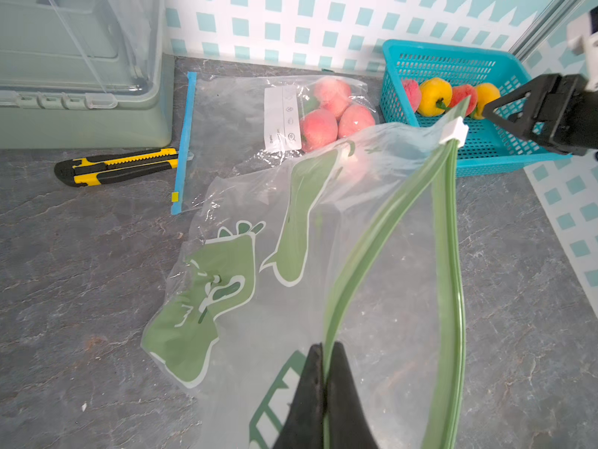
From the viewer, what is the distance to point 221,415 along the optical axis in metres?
0.306

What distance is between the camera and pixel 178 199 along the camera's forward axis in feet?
1.257

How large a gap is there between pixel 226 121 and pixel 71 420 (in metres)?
0.402

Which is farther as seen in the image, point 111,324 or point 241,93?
point 241,93

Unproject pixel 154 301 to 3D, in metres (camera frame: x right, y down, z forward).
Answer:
(-0.177, 0.088, 0.336)

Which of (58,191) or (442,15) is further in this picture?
(442,15)

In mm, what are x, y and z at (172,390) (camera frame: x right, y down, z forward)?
(-141, 175, 306)

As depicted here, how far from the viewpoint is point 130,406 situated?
29.7 cm

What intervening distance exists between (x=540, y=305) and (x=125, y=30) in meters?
0.712

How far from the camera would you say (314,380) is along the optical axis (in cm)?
7.6

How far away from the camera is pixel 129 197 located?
37.7 cm

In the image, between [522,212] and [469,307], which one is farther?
[522,212]

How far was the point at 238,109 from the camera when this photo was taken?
45.8cm

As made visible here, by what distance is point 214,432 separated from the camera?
0.980 feet

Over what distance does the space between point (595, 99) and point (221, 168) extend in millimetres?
473

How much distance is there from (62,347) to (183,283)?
13.0cm

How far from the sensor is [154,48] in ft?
1.083
